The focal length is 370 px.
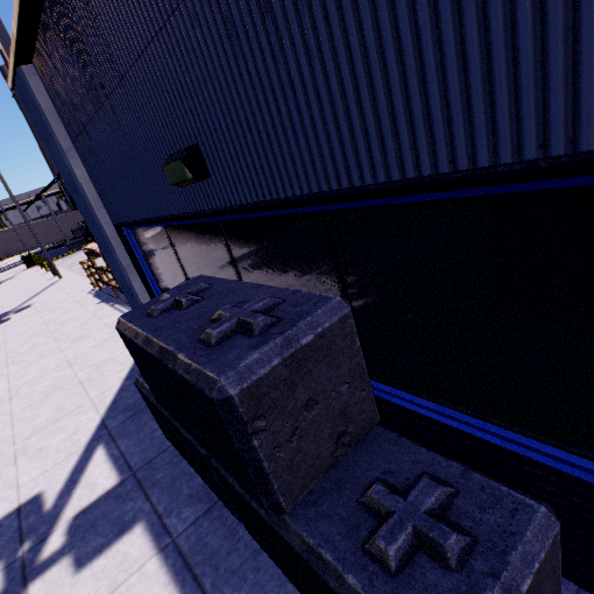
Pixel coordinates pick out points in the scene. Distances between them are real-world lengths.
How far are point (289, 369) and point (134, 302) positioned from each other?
19.2 feet

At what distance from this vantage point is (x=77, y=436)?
17.3 feet

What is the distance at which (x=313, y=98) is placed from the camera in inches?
80.0

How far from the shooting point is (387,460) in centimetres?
228

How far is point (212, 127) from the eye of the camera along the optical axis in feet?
9.23

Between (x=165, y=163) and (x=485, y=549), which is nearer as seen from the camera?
(x=485, y=549)

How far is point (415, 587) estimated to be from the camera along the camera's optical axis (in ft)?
5.38

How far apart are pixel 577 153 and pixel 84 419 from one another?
6557 millimetres

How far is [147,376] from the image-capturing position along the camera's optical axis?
10.2 ft

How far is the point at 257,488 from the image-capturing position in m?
1.98

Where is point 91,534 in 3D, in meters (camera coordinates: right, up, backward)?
(-2.11, -2.43, -3.57)

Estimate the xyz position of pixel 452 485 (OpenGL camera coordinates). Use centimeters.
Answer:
(83, -102, -203)

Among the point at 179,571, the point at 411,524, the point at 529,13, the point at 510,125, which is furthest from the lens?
the point at 179,571

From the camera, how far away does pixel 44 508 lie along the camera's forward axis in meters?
4.08

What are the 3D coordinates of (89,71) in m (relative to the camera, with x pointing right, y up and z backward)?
(-2.25, 2.42, -3.96)

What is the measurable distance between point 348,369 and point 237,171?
66.9 inches

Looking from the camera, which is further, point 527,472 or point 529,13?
point 527,472

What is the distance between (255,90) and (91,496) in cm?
450

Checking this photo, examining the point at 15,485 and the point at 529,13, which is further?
the point at 15,485

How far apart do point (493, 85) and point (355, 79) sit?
0.63 meters

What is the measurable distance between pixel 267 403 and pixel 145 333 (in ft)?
4.03

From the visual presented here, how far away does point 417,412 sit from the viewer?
2.63 meters

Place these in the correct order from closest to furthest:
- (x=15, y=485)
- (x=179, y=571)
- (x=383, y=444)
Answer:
1. (x=383, y=444)
2. (x=179, y=571)
3. (x=15, y=485)
